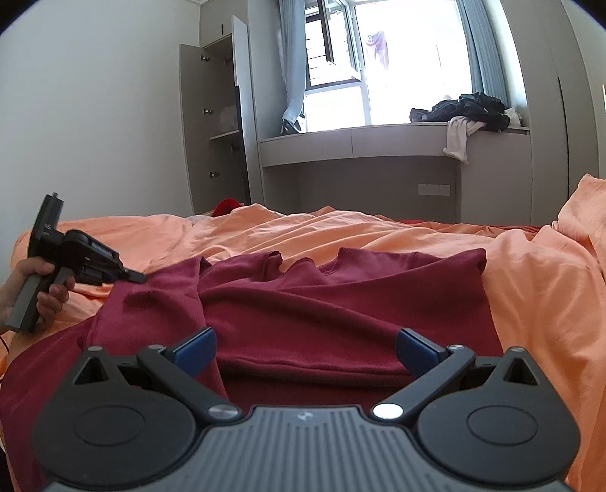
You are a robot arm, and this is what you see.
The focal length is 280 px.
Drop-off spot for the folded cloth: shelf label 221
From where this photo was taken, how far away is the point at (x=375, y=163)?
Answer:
about 6.7 feet
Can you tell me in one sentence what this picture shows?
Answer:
A dark red piece of fabric lies on an orange-covered bed in a room with grey cabinets and a bright window, with a black gripper in the foreground and a hand holding a black device at the left.
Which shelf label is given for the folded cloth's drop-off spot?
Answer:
The drop-off spot is shelf label 221.
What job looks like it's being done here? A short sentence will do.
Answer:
Someone seems to be using a hand-held gripper device to handle a dark red cloth on a bed.
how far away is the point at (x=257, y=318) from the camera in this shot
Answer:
about 0.7 feet
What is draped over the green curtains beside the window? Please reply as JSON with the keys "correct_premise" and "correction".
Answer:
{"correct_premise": false, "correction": "The curtains beside the window are blue-grey, not green."}
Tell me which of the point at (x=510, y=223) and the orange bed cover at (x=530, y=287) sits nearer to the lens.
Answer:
the orange bed cover at (x=530, y=287)
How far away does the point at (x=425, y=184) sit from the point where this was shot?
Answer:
about 6.4 feet
